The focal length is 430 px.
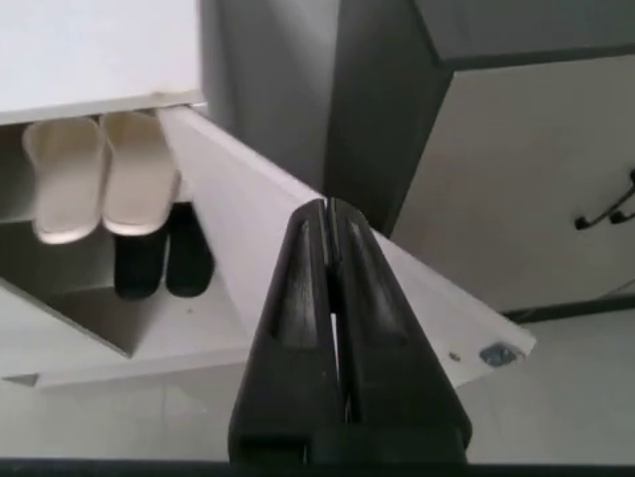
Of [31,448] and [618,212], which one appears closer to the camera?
[618,212]

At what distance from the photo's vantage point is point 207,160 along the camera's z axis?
323 millimetres

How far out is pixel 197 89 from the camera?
0.974 feet

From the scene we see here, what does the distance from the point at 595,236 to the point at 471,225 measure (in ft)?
0.831

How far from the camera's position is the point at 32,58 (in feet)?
0.999

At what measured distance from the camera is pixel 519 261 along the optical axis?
0.703 m

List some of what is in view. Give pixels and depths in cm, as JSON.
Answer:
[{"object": "door", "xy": [232, 186], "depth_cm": 32.5}, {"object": "black slippers", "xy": [158, 265], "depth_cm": 74.9}, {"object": "white slippers", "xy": [98, 172], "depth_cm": 53.1}]

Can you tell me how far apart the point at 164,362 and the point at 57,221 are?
644mm

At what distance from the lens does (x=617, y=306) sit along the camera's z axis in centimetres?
117.4

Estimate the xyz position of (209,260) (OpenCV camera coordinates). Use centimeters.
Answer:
(-19.0, 3.8, 75.3)

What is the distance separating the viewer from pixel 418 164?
41.2 centimetres

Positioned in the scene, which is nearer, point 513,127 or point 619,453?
point 513,127

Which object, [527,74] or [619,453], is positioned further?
[619,453]

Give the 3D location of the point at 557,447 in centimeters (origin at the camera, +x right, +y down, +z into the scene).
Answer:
(57.3, 49.9, 105.8)

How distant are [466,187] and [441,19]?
0.587 ft

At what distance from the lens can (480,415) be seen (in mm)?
1069

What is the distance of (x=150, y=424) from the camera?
1029 mm

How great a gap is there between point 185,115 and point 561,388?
117.4 cm
